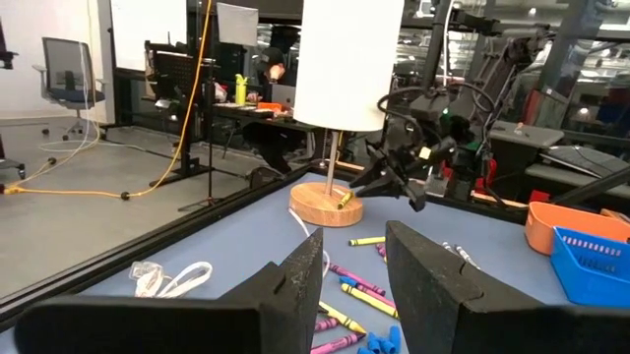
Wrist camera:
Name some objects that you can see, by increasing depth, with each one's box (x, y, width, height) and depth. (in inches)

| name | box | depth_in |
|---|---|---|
| blue crayon | [389, 325, 13, 28] | 12.3 |
| yellow crayon | [319, 301, 47, 32] | 12.9 |
| yellow crayon | [342, 284, 57, 35] | 14.0 |
| table lamp | [289, 0, 115, 227] | 17.6 |
| blue plastic basket | [550, 227, 80, 81] | 19.9 |
| orange plastic basket | [525, 202, 105, 54] | 23.9 |
| yellow bottle | [235, 74, 13, 31] | 96.7 |
| office chair | [32, 37, 74, 104] | 137.1 |

